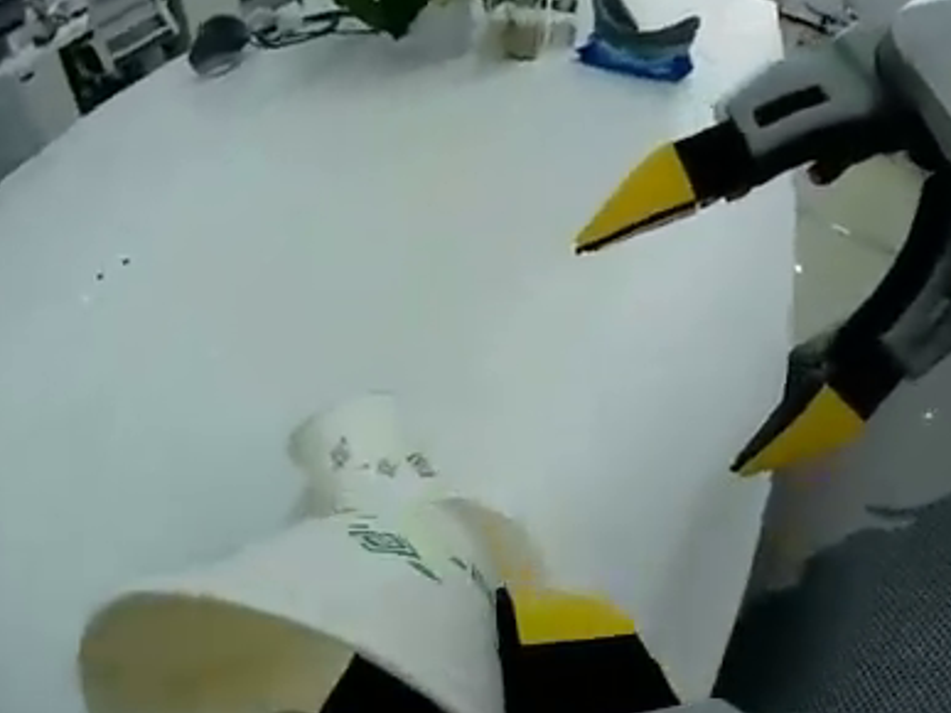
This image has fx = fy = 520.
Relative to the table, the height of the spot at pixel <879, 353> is 18 centimetres.
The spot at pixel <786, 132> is 22 centimetres above the table.
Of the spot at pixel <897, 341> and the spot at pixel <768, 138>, the spot at pixel <897, 341> is lower.
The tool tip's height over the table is 16 centimetres.
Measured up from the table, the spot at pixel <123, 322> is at 0 centimetres.
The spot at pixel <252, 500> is 0 centimetres above the table.
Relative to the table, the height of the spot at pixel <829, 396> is 17 centimetres.
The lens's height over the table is 29 centimetres.
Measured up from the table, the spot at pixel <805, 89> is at 24 centimetres.
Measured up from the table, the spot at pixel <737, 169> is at 21 centimetres.
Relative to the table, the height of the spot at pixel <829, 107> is 24 centimetres.
